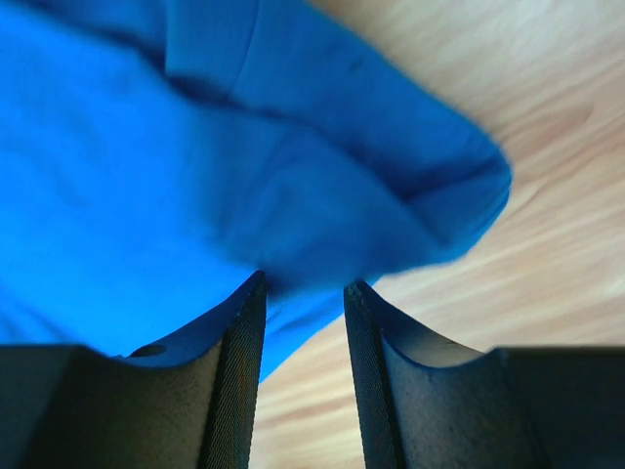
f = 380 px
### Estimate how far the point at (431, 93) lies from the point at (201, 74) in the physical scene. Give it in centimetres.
Straight line: 6 cm.

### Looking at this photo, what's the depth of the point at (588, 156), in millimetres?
About 113 mm from the camera.

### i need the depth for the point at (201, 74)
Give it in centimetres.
The point at (201, 74) sits about 10 cm away.

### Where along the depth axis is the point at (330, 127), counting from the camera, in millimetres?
I'd say 110 mm.

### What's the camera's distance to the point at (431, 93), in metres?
I'd say 0.10 m.

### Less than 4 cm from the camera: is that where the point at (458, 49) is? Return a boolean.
false

